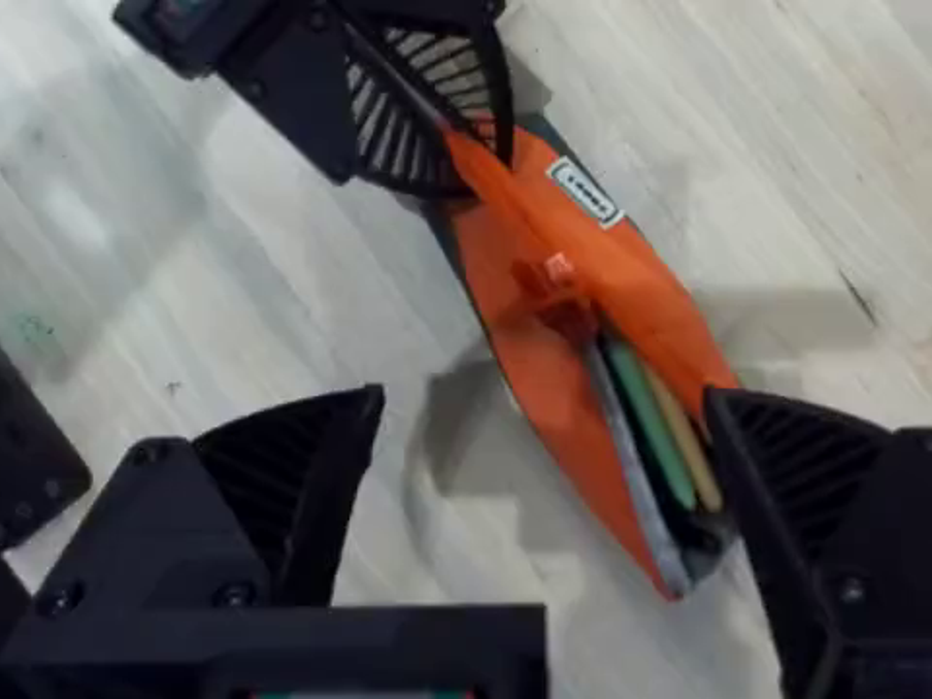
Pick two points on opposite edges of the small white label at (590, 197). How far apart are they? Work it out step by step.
Real size ≈ 3.8 cm
Opposite edges: (555, 163), (617, 224)
Size in the image = √((617 − 555)² + (224 − 163)²) = 87 px
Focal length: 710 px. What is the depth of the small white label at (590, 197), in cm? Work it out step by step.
Distance = focal length × real size ÷ size in the image = 710 × 3.8 ÷ 87 = 31.0 cm
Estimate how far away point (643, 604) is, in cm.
36.6
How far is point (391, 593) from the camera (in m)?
0.376
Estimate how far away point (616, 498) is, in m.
0.294
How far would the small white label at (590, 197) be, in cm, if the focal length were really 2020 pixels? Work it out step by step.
Distance = focal length × real size ÷ size in the image = 2020 × 3.8 ÷ 87 = 88.2 cm
